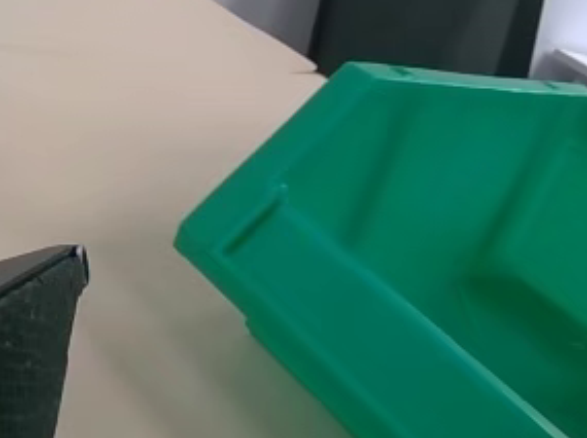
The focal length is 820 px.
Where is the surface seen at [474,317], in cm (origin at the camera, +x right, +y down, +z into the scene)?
(7.2, 3.9, 31.8)

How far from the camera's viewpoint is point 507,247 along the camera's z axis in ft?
1.14

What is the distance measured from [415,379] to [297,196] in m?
0.07

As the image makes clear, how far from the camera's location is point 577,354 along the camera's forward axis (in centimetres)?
31.6

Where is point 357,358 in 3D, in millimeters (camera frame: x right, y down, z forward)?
(16, 34, 196)

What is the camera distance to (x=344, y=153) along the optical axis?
0.24m

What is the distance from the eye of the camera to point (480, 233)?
1.086 feet

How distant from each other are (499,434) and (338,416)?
4.1 cm

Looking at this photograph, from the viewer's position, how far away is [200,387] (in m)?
0.22

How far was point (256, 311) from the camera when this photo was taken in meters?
0.21

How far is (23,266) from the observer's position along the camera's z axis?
91mm

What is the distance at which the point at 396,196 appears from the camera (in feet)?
0.88

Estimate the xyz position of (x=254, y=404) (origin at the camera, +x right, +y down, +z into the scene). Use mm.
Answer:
(-11, 51, 223)

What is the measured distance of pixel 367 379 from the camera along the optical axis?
194mm
